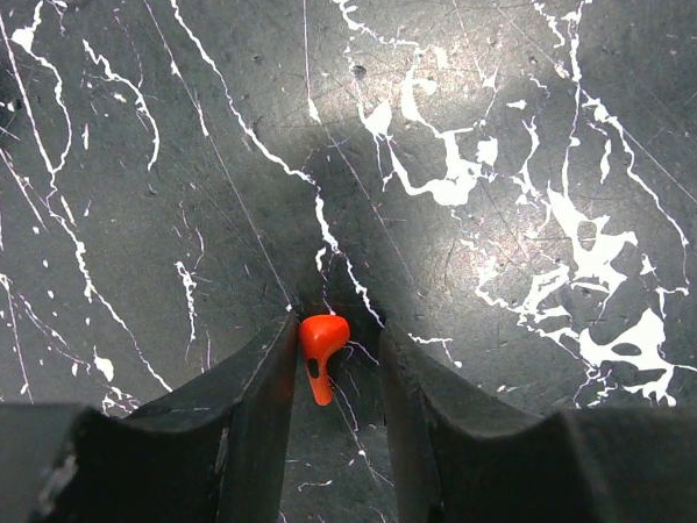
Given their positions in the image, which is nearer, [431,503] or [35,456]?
[35,456]

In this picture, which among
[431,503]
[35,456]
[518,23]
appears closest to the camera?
[35,456]

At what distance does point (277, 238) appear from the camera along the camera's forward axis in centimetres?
14.5

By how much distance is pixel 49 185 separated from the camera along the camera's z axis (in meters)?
0.14

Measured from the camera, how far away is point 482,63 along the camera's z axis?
13.2cm

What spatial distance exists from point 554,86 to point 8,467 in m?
0.15

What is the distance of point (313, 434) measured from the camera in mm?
161

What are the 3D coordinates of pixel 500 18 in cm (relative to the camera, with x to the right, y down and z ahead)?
(4.3, -6.9, 13.0)

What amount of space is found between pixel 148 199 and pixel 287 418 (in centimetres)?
8.1

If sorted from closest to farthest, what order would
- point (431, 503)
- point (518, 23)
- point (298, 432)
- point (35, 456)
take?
point (35, 456) < point (431, 503) < point (518, 23) < point (298, 432)

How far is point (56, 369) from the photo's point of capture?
0.515ft

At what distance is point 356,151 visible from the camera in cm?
13.9

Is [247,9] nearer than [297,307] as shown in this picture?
Yes

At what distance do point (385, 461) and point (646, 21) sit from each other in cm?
16.1

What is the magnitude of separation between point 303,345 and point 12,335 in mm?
102

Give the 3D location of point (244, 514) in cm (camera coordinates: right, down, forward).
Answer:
(-1.7, 4.1, 7.2)

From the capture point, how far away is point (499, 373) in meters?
0.15

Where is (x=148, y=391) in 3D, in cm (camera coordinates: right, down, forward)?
(-7.1, 4.6, 15.9)

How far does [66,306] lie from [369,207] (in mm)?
107

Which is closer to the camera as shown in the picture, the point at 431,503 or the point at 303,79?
the point at 431,503

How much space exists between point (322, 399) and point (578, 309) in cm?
9.0

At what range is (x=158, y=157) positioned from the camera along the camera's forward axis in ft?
0.46

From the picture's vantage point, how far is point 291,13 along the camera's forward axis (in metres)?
0.13
